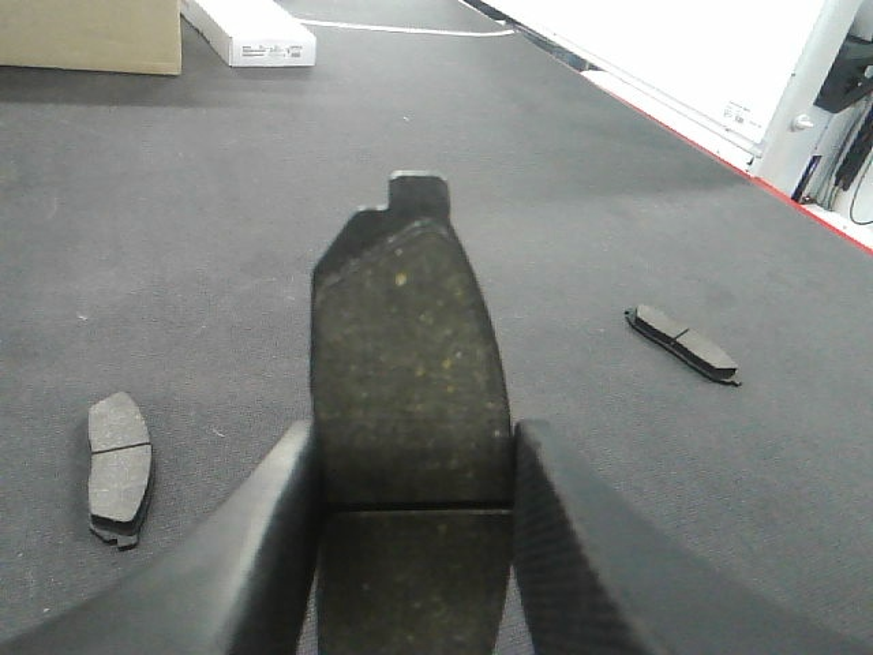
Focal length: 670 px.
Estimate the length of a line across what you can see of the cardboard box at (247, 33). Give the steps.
True size: about 18.8 cm
Edges: (201, 33), (311, 33)
Size in pixels = 311 - 201 = 110 px
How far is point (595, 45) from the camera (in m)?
1.345
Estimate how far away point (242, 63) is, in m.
1.032
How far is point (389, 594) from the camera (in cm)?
12.2
